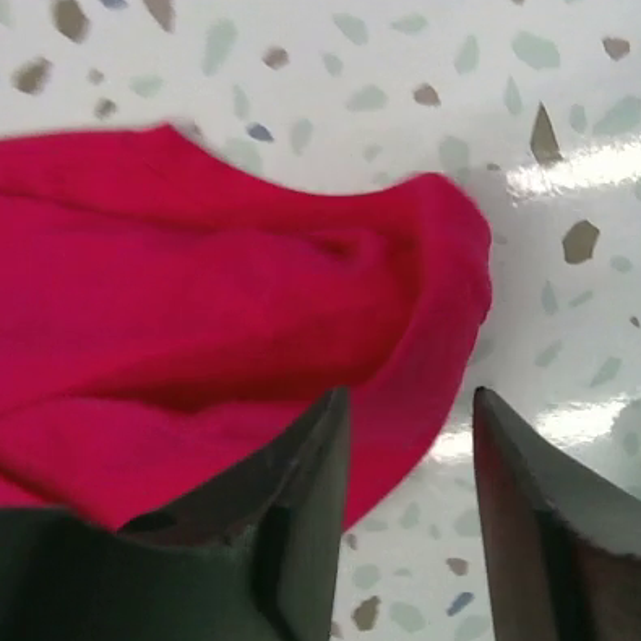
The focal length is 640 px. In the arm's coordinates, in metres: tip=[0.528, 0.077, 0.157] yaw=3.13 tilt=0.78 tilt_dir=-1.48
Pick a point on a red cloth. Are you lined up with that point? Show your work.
Red cloth: pixel (116, 309)
Spot straight below the gripper: (438, 341)
Error right in the image ≈ -0.147 m
Error up in the image ≈ 0.010 m
Image right, in the arm's axes = (cos(yaw), sin(yaw)) = (cos(3.13), sin(3.13)) = (-1.000, 0.012)
Image up, in the arm's axes = (-sin(yaw), cos(yaw)) = (-0.012, -1.000)
Move = error right × image right + error up × image up = -0.147 × (-1.000, 0.012) + 0.010 × (-0.012, -1.000) = (0.147, -0.012) m
Target = tip + move = (0.528, 0.077) + (0.147, -0.012) = (0.675, 0.065) m
Distance to move = √(0.147² + (-0.012)²) = 0.147 m
Lined up (within 0.02 m)? 0.147 ≥ 0.02, so no
